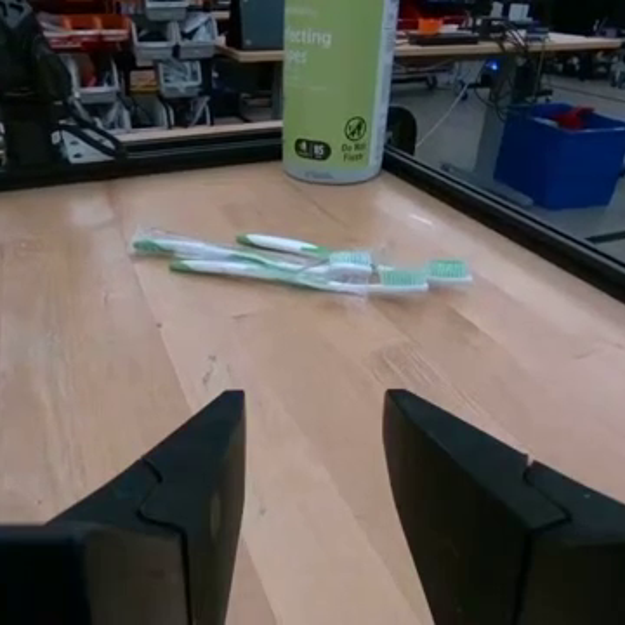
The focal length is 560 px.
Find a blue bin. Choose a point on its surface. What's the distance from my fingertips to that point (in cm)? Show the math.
Where the fingertips would meet: pixel (313, 410), depth ≈ 10.9 cm
Blue bin: pixel (559, 165), depth ≈ 250.0 cm
Forward = object depth − fingertip depth = 250.0 − 10.9 = 239.1 cm
Right of the fingertips ≈ 134.0 cm
Down from the fingertips ≈ -68.6 cm
Total distance = √(forward² + right² + down²) = √(239.1² + 134.0² + (-68.6)²) = 282.5 cm
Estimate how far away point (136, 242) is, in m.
0.449
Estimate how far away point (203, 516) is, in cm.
6.5
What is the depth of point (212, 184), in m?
0.575
